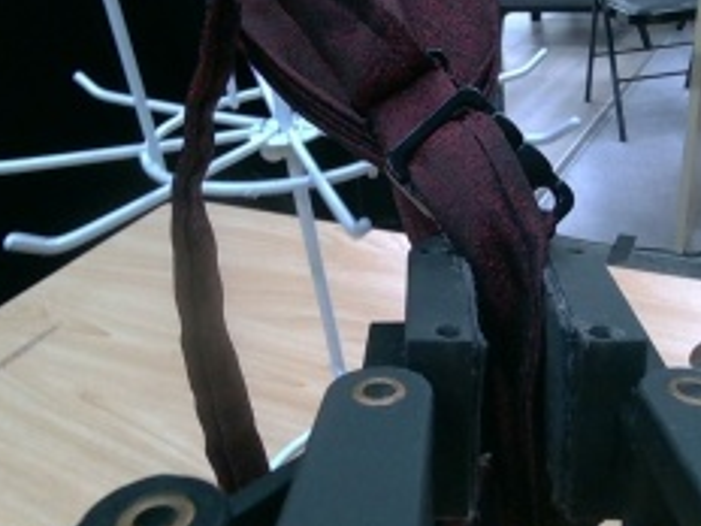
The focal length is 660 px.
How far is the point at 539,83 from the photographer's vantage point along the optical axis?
2.907m

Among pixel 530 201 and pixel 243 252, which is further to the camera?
pixel 243 252

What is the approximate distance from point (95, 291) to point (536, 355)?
0.545 m

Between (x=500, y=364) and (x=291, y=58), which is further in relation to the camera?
(x=291, y=58)

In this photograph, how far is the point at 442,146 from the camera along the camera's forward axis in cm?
9.8

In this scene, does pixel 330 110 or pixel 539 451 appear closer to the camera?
pixel 539 451

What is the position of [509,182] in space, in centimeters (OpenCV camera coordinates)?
(2.3, -1.2, 9.3)

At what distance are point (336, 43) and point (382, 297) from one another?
0.387 metres

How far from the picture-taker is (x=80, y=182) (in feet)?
3.473

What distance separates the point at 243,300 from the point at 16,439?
170 millimetres

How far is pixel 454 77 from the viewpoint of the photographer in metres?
0.110

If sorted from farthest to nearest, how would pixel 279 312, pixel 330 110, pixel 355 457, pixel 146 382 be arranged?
1. pixel 279 312
2. pixel 146 382
3. pixel 330 110
4. pixel 355 457

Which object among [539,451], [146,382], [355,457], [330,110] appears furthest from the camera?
[146,382]

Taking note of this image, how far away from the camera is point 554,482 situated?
80 mm

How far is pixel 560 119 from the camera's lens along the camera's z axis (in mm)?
2508

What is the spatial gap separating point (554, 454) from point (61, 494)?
377 mm

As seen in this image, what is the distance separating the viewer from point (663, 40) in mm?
2806

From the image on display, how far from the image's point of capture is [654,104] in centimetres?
248.8

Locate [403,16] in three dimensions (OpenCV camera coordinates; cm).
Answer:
(0.9, -4.2, 11.2)

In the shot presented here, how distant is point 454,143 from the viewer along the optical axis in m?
0.097

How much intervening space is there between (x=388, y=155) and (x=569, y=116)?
2622 mm

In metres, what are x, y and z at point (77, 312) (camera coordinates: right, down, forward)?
(-0.213, 0.039, 0.557)

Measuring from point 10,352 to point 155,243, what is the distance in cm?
15.5
